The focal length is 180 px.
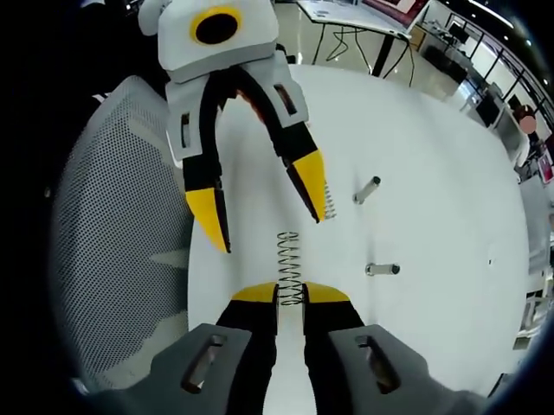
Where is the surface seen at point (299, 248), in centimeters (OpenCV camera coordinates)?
(1.9, 5.2, 21.3)

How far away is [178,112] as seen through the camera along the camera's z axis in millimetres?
97

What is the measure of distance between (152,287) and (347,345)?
0.238 metres

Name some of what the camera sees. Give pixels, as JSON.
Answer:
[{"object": "spring", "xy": [289, 260]}]

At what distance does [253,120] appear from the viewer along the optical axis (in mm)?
283

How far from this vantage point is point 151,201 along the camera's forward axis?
0.188 m

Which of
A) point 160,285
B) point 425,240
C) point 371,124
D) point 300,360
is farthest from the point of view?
point 371,124

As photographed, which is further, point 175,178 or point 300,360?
point 175,178

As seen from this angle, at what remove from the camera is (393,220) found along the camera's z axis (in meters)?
0.225

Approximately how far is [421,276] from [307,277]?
17.3cm

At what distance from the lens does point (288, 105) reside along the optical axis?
115 mm

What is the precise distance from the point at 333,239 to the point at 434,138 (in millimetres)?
340

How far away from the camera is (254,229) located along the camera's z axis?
8.71 inches

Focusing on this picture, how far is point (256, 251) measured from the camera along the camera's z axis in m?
0.212

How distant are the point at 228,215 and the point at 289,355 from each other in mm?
195

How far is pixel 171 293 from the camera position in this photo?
0.202 metres

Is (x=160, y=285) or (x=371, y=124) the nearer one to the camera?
(x=160, y=285)

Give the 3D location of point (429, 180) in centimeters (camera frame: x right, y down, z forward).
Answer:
(26.0, -4.4, 25.0)
